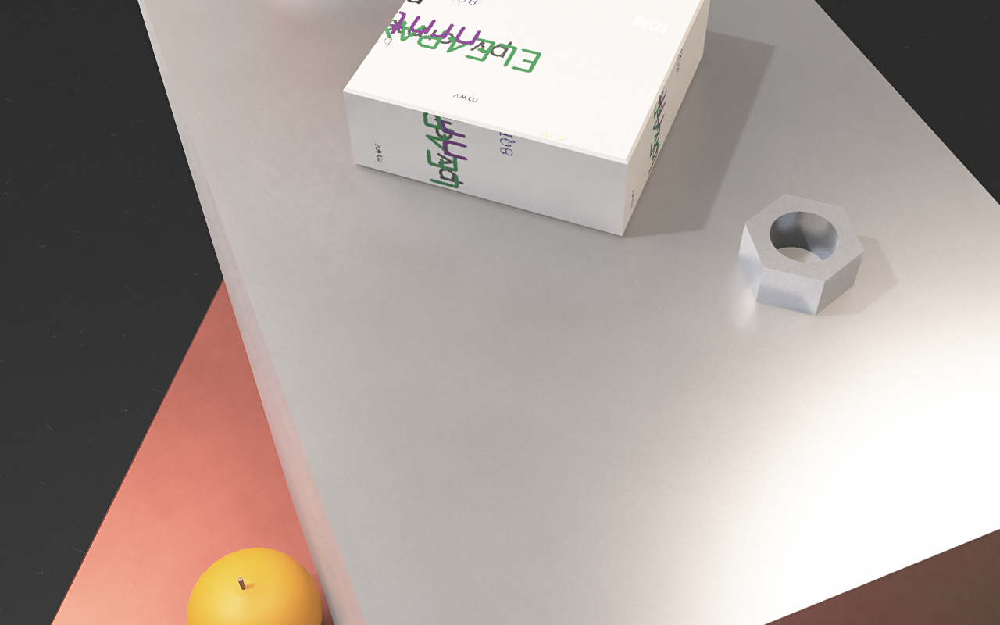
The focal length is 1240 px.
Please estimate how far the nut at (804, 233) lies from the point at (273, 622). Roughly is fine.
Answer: roughly 429 mm
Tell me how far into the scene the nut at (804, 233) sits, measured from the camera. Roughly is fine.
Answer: Roughly 317 mm.
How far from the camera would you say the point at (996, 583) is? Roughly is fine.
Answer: Its depth is about 301 mm.
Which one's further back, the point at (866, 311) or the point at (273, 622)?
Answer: The farther one is the point at (273, 622).
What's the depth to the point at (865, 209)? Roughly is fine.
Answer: Depth: 330 mm.
